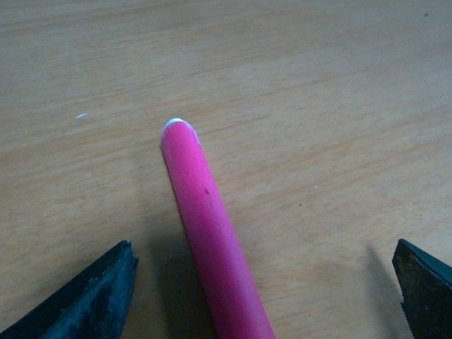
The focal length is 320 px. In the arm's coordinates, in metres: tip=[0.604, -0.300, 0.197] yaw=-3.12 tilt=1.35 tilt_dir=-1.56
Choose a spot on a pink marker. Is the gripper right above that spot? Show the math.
Pink marker: at (216, 252)
Going straight down, the gripper lands at: (254, 273)
Offset right in the picture ≈ -0.013 m
Offset up in the picture ≈ -0.002 m
Picture right, in the arm's axes = (cos(yaw), sin(yaw)) = (cos(-3.12), sin(-3.12)) = (-1.000, -0.022)
Picture up, in the arm's axes = (-sin(yaw), cos(yaw)) = (0.022, -1.000)
Move = offset right · picture right + offset up · picture up = -0.013 · (-1.000, -0.022) + (-0.002) · (0.022, -1.000) = (0.013, 0.002) m
Goal = tip + move = (0.604, -0.300) + (0.013, 0.002) = (0.617, -0.298) m
Length of the move = √(0.013² + 0.002²) = 0.013 m
Lined up (within 0.02 m)? 0.013 < 0.02, so yes
